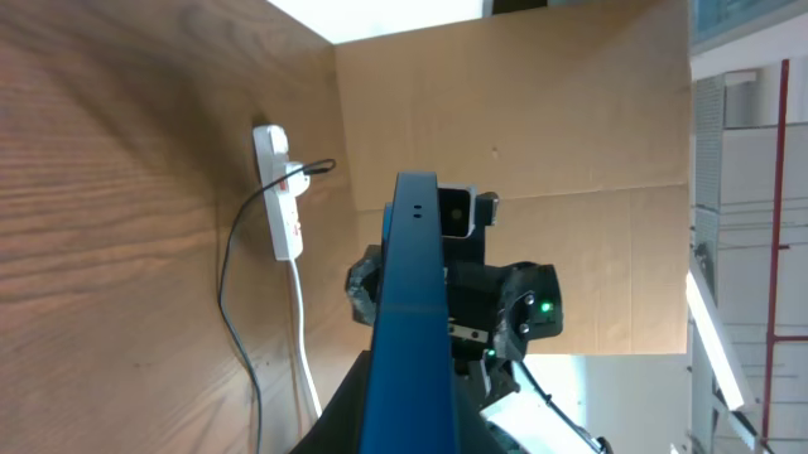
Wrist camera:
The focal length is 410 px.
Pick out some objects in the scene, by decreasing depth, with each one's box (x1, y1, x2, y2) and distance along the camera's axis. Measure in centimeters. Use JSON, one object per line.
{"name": "cardboard sheet", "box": [359, 185, 688, 354], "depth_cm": 94.5}
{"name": "cardboard sheet", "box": [337, 0, 691, 209], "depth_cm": 87.6}
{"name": "white power strip", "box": [252, 125, 322, 417], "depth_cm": 60.5}

